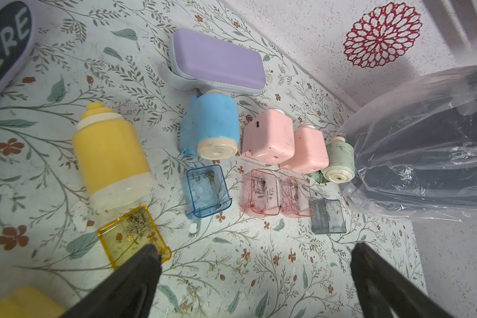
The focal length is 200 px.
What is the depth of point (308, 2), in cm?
45.9
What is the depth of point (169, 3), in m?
0.349
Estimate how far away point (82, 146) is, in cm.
15.5
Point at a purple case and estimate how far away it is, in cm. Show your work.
Location: (210, 62)
Edge pixels: (169, 56), (264, 74)
Apparent size = √((264 − 169)² + (74 − 56)²) = 97 px
Actual size ≈ 15.5 cm
Distance = focal length × actual size / apparent size = 200 × 15.5 / 97 = 32.0 cm
